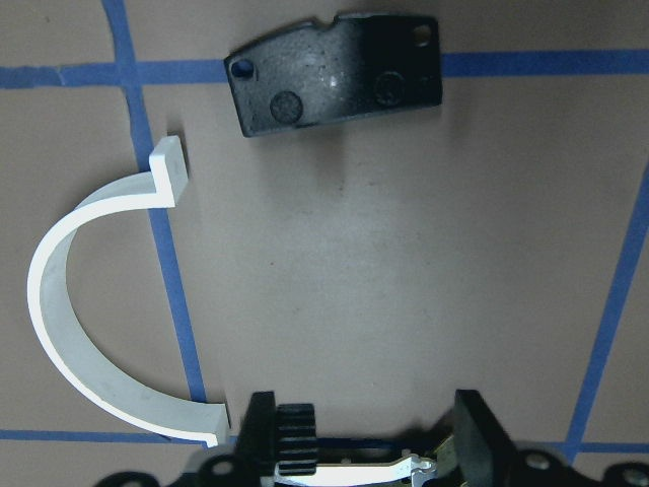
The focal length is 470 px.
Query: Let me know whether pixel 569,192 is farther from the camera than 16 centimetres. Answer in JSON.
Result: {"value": true}
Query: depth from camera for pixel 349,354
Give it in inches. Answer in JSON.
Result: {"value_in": 11.0}
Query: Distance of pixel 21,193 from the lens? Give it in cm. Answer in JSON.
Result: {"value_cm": 23.9}
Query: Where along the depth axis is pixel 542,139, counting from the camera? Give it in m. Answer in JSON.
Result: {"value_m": 0.214}
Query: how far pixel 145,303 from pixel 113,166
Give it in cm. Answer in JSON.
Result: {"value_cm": 8.1}
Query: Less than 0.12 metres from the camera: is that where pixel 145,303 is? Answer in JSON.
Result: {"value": false}
